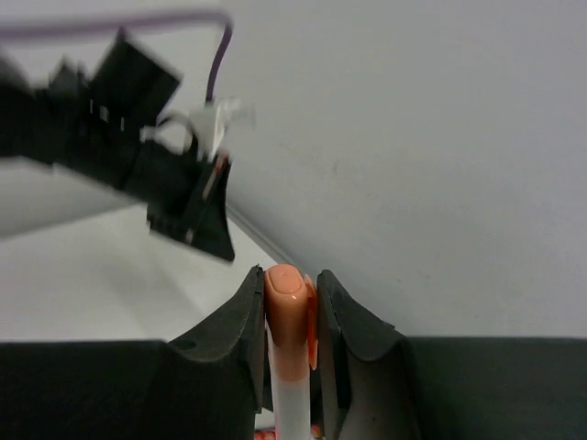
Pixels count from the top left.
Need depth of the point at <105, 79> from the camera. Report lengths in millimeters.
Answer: Seen from the camera, the point at <105, 79> lies at a depth of 268 millimeters.
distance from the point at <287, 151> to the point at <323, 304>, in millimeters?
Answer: distance from the point at <287, 151> to the point at <323, 304> is roughly 630 millimeters
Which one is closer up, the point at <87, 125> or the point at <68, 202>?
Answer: Weighing the point at <87, 125> against the point at <68, 202> for camera distance, the nearer is the point at <87, 125>.
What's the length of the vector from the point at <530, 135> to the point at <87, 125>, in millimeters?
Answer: Measured point to point, the point at <530, 135> and the point at <87, 125> are 467 millimeters apart.
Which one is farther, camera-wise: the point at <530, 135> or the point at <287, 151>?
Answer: Ranking the point at <530, 135> and the point at <287, 151> by depth, the farther comes out as the point at <287, 151>.
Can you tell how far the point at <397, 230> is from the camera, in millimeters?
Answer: In camera coordinates, the point at <397, 230> has a depth of 587 millimeters.
